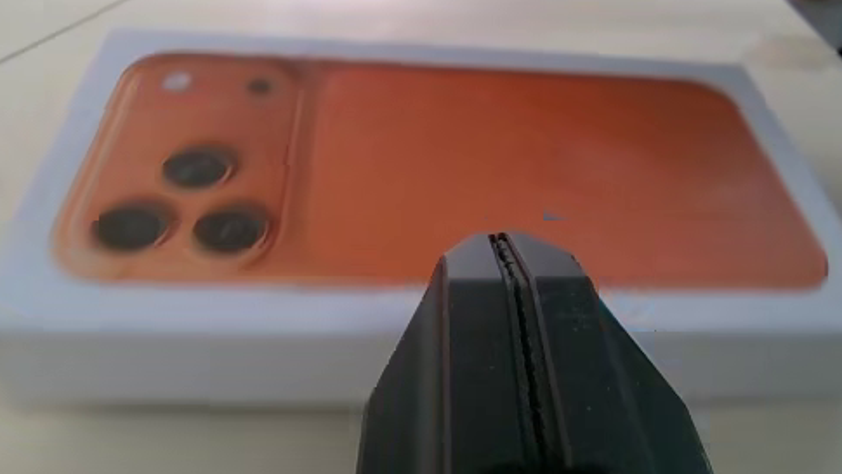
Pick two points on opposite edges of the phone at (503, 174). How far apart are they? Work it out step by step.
Real size ~ 18.1 cm
Opposite edges: (82, 165), (779, 181)
Size in the image = sqrt((779 - 82)**2 + (181 - 165)**2) = 697 px
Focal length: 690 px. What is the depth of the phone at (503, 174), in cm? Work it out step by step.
Depth = focal length * real size / size in the image = 690 * 18.1 / 697 = 17.9 cm
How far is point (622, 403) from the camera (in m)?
0.062
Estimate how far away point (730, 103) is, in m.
0.213
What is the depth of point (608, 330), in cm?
7.0
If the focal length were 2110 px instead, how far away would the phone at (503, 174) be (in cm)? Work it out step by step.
Depth = focal length * real size / size in the image = 2110 * 18.1 / 697 = 54.8 cm
